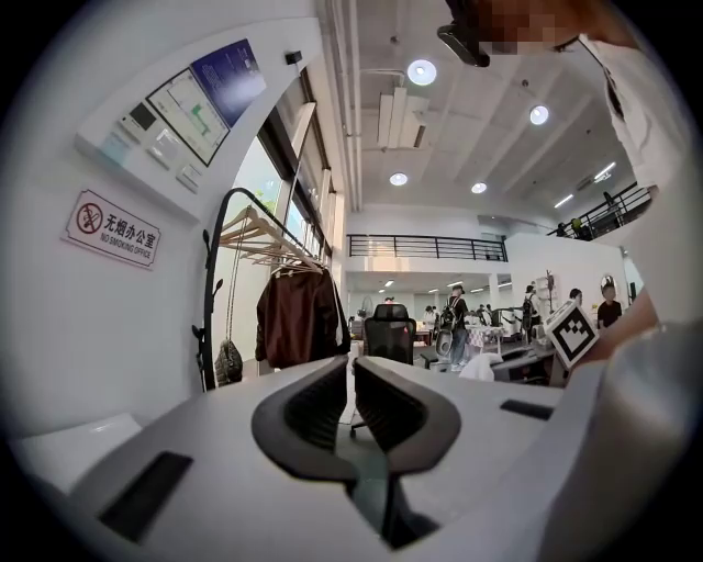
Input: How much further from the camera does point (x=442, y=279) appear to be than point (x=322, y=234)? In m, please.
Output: by 2.3 m
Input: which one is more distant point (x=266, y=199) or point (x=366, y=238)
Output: Point (x=366, y=238) is farther.
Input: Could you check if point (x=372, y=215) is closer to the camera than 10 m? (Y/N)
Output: Y
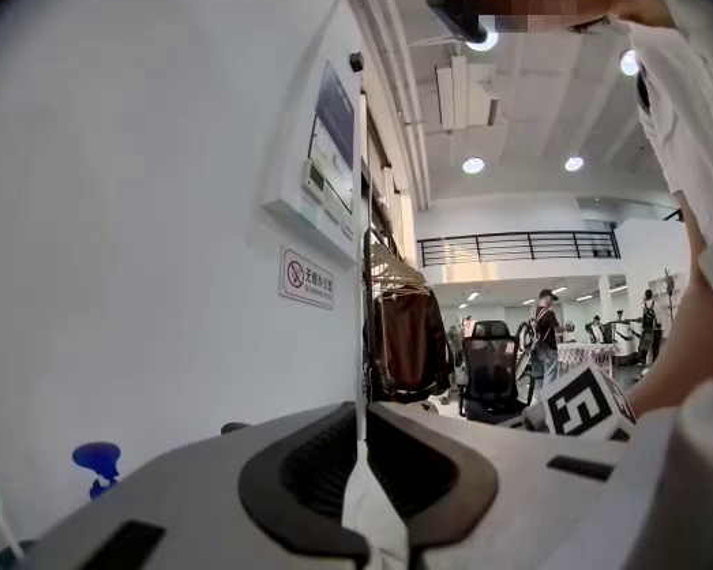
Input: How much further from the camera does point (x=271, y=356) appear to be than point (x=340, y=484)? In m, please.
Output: by 0.3 m
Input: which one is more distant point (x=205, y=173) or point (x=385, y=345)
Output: Point (x=385, y=345) is farther.
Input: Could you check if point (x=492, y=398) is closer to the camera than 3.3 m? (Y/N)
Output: Y
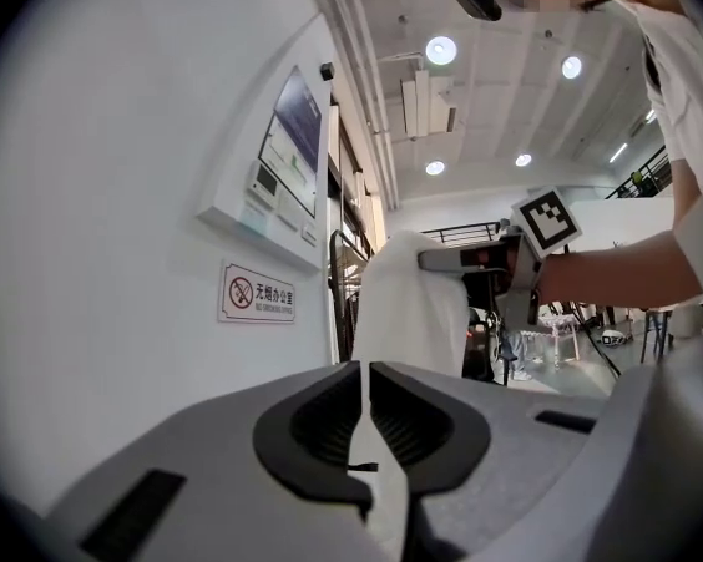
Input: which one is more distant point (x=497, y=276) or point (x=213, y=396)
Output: Point (x=213, y=396) is farther.
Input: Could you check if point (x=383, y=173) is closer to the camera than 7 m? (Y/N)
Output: Y
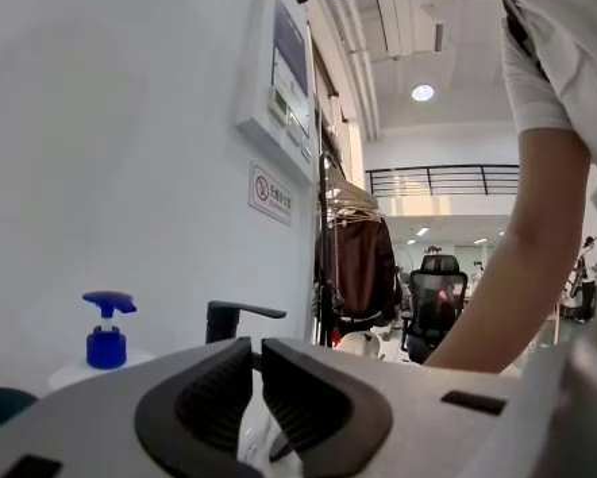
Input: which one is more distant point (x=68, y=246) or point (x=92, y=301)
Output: Point (x=68, y=246) is farther.
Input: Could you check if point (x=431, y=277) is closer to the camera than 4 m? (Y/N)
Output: Y
